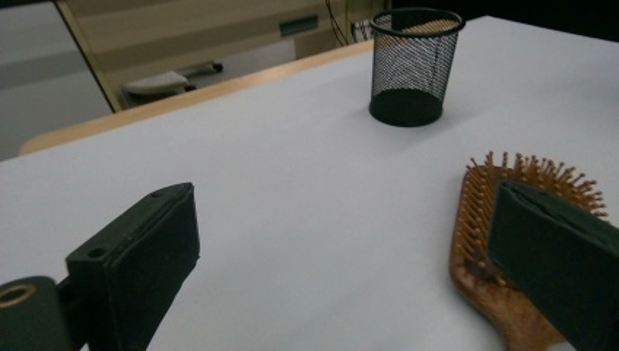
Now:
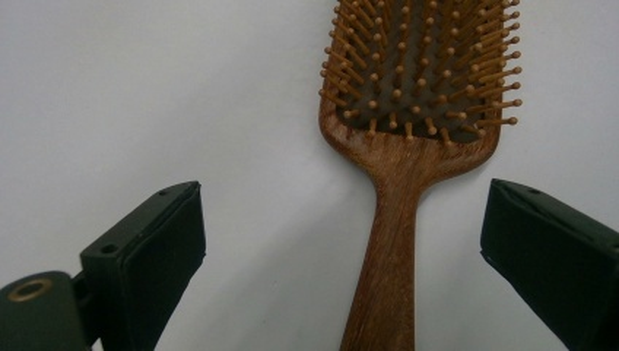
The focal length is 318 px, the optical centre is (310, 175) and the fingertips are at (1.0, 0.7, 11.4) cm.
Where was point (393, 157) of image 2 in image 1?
[517, 309]
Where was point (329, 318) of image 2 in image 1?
out of view
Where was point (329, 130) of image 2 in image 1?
[458, 277]
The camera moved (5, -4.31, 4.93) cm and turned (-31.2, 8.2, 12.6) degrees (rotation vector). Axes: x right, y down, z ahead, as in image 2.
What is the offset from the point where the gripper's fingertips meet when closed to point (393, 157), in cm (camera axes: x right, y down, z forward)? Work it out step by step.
Match in image 1: (517, 309)
Lens distortion: small
With the camera's turn undone = (517, 309) rotated by (31.2, -8.2, -12.6) degrees = (454, 88)
Disparity in y = 88 - 157 = -69 px
Pixels from centre = 88 - 175 = -87 px
Depth = (focal length × move down - pixels from centre × move ahead) / disparity = (318 × (-4.31) - (-87) × 4.93) / (-69) = (-1370.58 - (-428.91)) / (-69) = -941.67 / (-69) = 13.6 cm
Right of the camera = (x - centre x) × depth / focal length = (393 - 310) × 13.6 / 318 = 3.5 cm
Down from the camera = (y - centre y) × depth / focal length = (157 - 175) × 13.6 / 318 = -0.8 cm
Offset = (right, down, depth) - fingertips = (3.5, -0.8, 13.6) - (1.0, 0.7, 11.4) = (2.5, -1.5, 2.2) cm
Would closing now pinch that exact spot? no
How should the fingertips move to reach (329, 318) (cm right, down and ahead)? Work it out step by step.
Match in image 1: out of view, so can't triangulate
Depth ≈ 13.6 cm
Right of the camera = (x - centre x) × depth / focal length = (329 - 310) × 13.6 / 318 = 0.8 cm
Down from the camera = (y - centre y) × depth / focal length = (318 - 175) × 13.6 / 318 = 6.1 cm
Offset = (right, down, depth) - fingertips = (0.8, 6.1, 13.6) - (1.0, 0.7, 11.4) = (-0.2, 5.4, 2.2) cm
Would closing now pinch that exact spot? no
